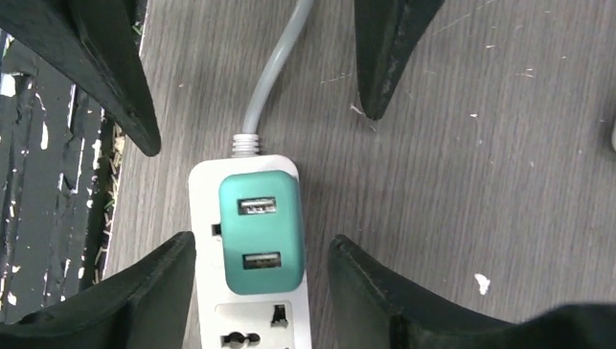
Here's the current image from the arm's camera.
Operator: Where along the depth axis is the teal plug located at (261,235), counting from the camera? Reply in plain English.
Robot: Roughly 0.133 metres from the viewpoint.
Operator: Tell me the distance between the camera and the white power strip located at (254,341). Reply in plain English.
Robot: That's 0.179 metres.
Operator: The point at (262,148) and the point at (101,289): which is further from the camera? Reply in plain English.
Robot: The point at (262,148) sits farther back.
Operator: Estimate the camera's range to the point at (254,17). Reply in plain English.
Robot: I'd estimate 0.211 metres.
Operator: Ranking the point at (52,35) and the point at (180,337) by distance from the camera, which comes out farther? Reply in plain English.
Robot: It would be the point at (180,337).
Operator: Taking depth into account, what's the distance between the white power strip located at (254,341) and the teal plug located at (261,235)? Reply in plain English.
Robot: Roughly 0.071 metres in a straight line.
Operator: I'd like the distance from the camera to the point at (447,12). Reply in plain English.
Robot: The camera is 0.214 metres from the point at (447,12).
